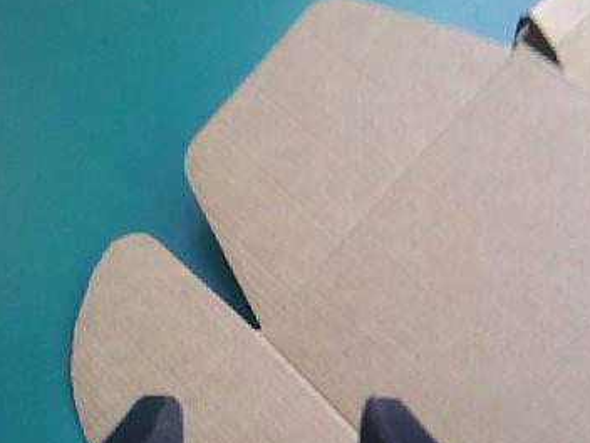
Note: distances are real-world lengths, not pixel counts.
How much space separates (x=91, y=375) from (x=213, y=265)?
0.085 m

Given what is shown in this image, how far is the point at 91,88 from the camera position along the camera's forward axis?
0.502 meters

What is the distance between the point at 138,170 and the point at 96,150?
2.9cm

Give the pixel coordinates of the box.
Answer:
(512,260)

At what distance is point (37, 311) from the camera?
1.400 ft

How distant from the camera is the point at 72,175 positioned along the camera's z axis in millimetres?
469

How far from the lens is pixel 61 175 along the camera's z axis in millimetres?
469

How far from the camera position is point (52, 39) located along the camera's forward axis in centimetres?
52.2

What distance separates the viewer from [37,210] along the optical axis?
1.500 ft

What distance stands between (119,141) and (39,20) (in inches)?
4.41

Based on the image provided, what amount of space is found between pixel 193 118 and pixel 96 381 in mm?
171

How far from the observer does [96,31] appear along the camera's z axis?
1.727 ft

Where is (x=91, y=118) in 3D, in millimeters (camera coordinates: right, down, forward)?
(-121, -61, 490)

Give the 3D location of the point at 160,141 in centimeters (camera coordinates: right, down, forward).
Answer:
(-7.9, -4.7, 48.3)

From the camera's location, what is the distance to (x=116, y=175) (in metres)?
0.470
